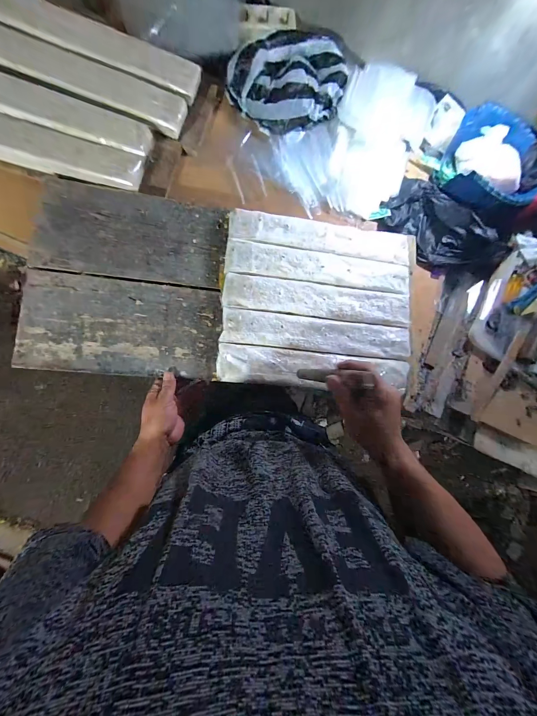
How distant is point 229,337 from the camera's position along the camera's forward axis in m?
0.477

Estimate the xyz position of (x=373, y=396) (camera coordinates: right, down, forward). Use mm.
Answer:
(135, 49, 344)

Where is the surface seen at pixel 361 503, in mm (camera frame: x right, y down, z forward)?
(98, 152, 279)

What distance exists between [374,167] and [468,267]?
1.021 feet

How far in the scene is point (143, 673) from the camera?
0.145 meters

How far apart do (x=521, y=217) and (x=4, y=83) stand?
43.31 inches

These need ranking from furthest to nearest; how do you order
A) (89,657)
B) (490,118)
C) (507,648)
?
(490,118) > (507,648) > (89,657)

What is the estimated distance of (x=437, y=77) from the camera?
22.73 inches

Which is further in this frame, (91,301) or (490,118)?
(490,118)

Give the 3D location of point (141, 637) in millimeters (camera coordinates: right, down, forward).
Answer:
(-76, 167, 159)

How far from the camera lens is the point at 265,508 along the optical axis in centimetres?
27.8

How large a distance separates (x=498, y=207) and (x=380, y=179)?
0.258m

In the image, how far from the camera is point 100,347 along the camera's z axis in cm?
47.4

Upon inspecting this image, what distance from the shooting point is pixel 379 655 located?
16.1cm

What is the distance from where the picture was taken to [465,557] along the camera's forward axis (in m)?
0.318

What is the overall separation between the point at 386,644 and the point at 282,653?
0.221 ft

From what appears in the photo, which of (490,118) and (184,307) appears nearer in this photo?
(184,307)

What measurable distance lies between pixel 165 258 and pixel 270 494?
44.7 cm

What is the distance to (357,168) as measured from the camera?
1.969ft

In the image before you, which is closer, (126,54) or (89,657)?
(89,657)

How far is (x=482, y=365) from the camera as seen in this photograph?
1.936 ft

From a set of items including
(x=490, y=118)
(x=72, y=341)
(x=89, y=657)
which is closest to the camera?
(x=89, y=657)

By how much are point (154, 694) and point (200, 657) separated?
2.5 centimetres
